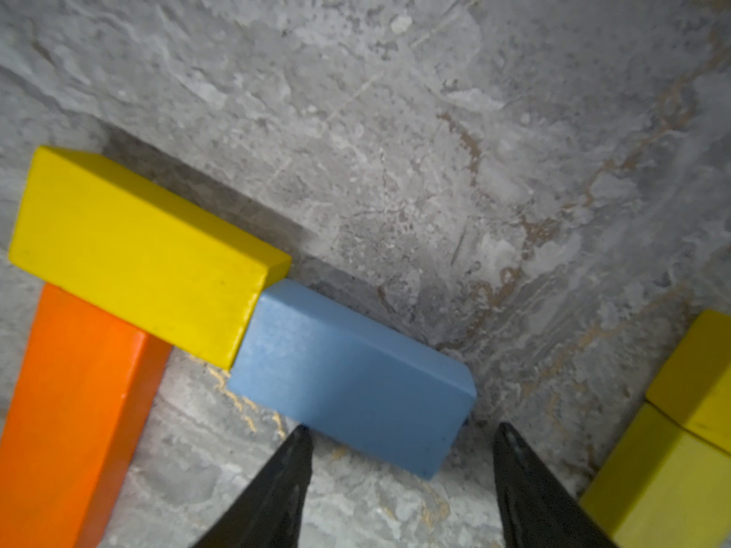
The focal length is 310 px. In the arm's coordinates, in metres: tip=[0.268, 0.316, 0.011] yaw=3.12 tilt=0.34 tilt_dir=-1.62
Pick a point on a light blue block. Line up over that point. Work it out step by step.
Light blue block: at (356, 380)
Going straight down, the gripper lands at: (407, 443)
Error right in the picture ≈ -0.014 m
Error up in the picture ≈ 0.026 m
Picture right, in the arm's axes = (cos(yaw), sin(yaw)) = (cos(3.12), sin(3.12)) = (-1.000, 0.022)
Picture up, in the arm's axes = (-sin(yaw), cos(yaw)) = (-0.022, -1.000)
Move = error right × picture right + error up × picture up = -0.014 × (-1.000, 0.022) + 0.026 × (-0.022, -1.000) = (0.013, -0.026) m
Goal = tip + move = (0.268, 0.316) + (0.013, -0.026) = (0.281, 0.290) m
Length of the move = √(0.013² + (-0.026)²) = 0.029 m
Lined up before the move (within 0.02 m)? 0.029 ≥ 0.02, so no
